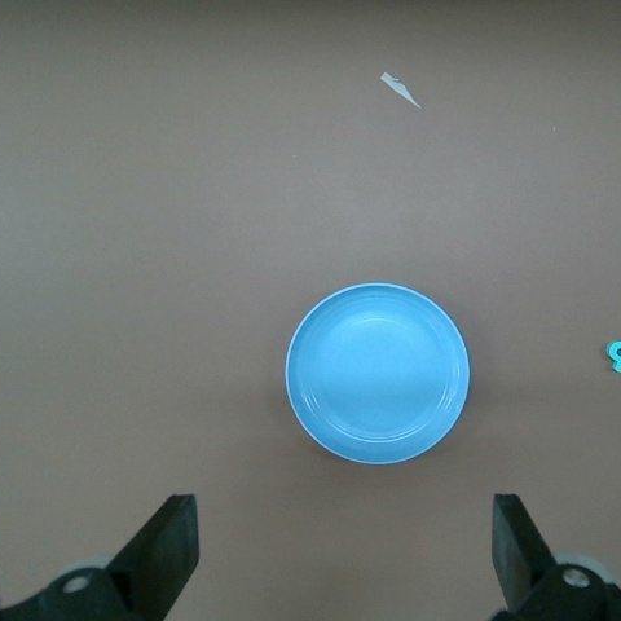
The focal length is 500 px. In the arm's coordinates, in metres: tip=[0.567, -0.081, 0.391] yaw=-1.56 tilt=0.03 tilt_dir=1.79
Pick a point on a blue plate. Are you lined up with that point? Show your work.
Blue plate: pixel (378, 361)
Spot straight below the gripper: (379, 338)
Error right in the image ≈ -0.001 m
Error up in the image ≈ -0.025 m
Image right, in the arm's axes = (cos(yaw), sin(yaw)) = (cos(-1.56), sin(-1.56)) = (0.011, -1.000)
Image up, in the arm's axes = (-sin(yaw), cos(yaw)) = (1.000, 0.011)
Move = error right · image right + error up · image up = -0.001 · (0.011, -1.000) + (-0.025) · (1.000, 0.011) = (-0.025, 0.001) m
Goal = tip + move = (0.567, -0.081) + (-0.025, 0.001) = (0.542, -0.080) m
Length of the move = √((-0.025)² + 0.001²) = 0.025 m
Lined up (within 0.02 m)? 0.025 ≥ 0.02, so no
